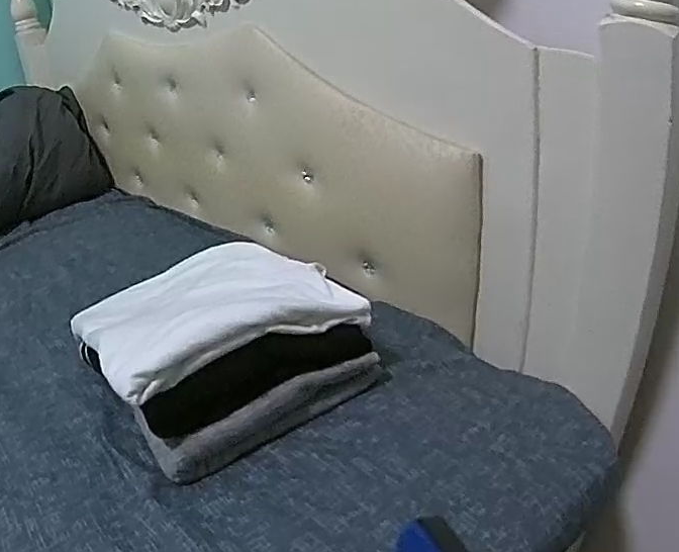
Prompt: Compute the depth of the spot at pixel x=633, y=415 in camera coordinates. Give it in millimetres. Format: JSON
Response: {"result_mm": 673}

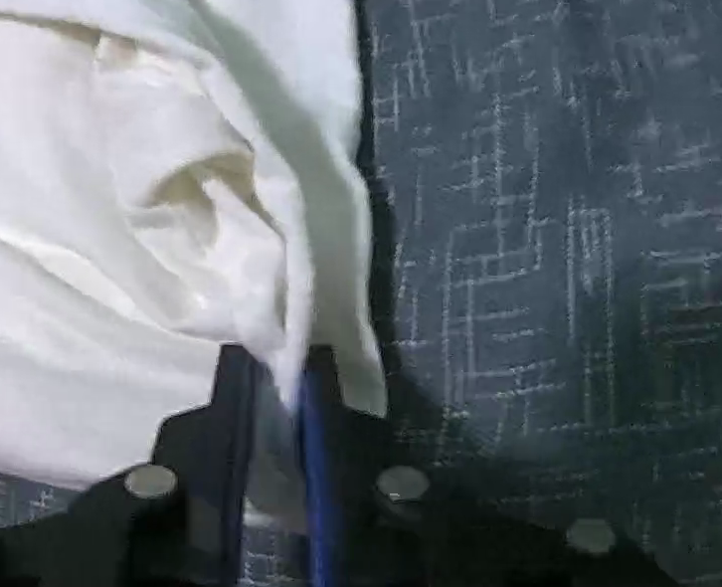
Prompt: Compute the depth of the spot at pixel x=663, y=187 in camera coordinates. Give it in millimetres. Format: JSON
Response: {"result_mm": 127}

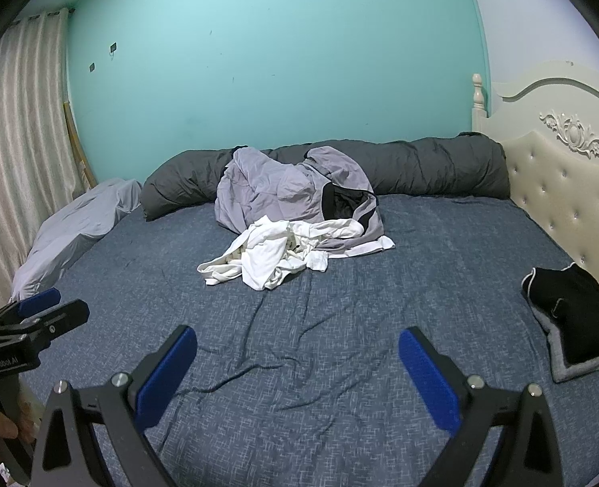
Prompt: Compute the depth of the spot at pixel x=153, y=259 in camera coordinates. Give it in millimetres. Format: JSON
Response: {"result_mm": 770}

